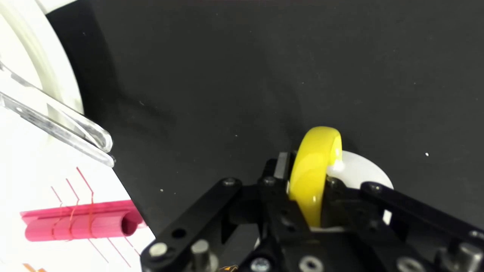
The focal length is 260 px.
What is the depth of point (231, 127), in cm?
21.2
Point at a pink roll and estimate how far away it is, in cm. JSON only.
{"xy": [75, 228], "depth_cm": 29.2}
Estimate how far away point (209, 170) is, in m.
0.237
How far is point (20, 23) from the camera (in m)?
0.187
